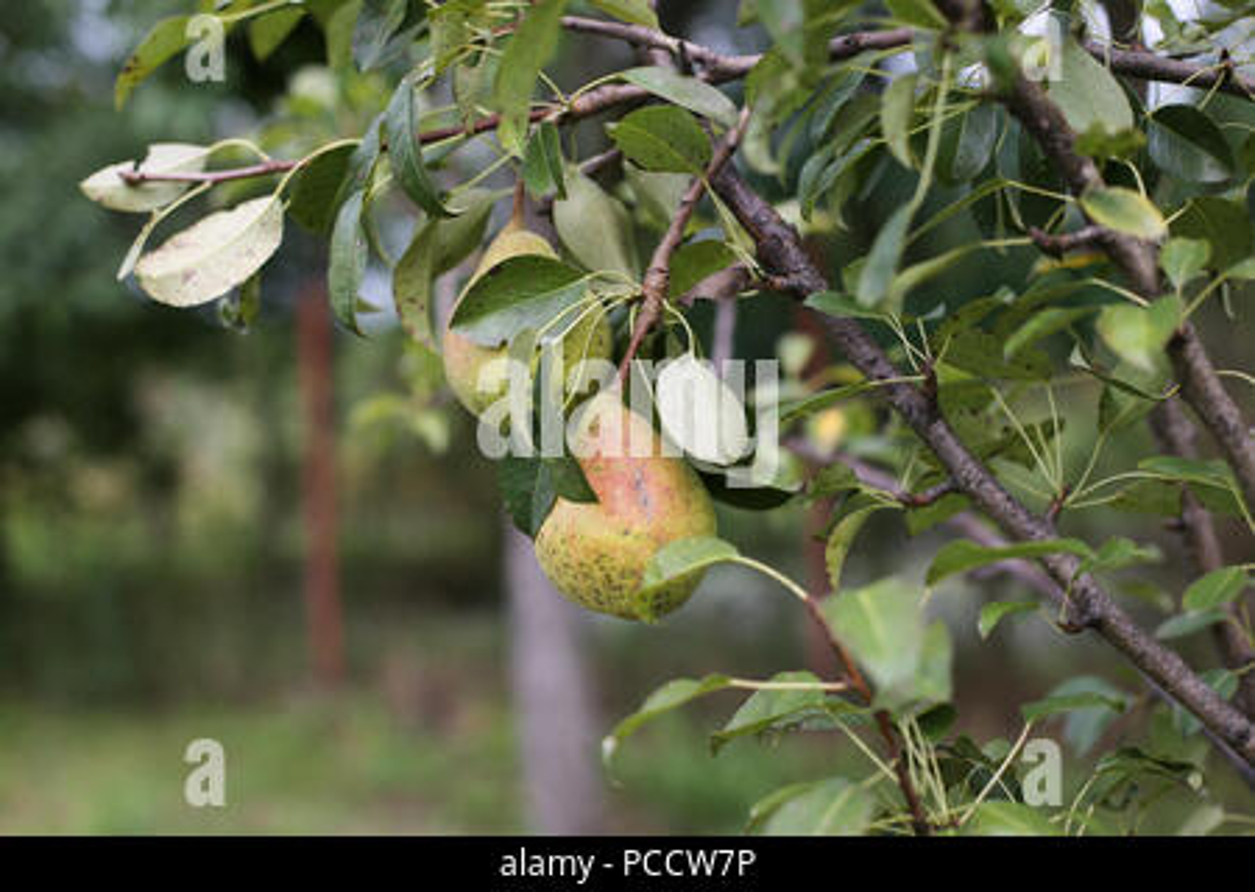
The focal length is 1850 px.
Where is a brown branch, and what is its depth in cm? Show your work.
Position in the image: (673, 243)
Edge pixels: (620, 383), (746, 107)
Size in the image = √((746 - 620)² + (383 - 107)²) = 303 px
Real size ≈ 11.2 cm
Distance = focal length × real size / size in the image = 1850 × 11.2 / 303 = 68.4 cm
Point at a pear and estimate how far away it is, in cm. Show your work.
Position in the image: (623, 517)
Edge pixels: (614, 614), (617, 394)
Size in the image = √((617 - 614)² + (614 - 394)²) = 220 px
Real size ≈ 8.6 cm
Distance = focal length × real size / size in the image = 1850 × 8.6 / 220 = 72.3 cm
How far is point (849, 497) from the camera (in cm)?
78.3
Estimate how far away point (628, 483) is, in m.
0.723
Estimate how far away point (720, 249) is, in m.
0.704
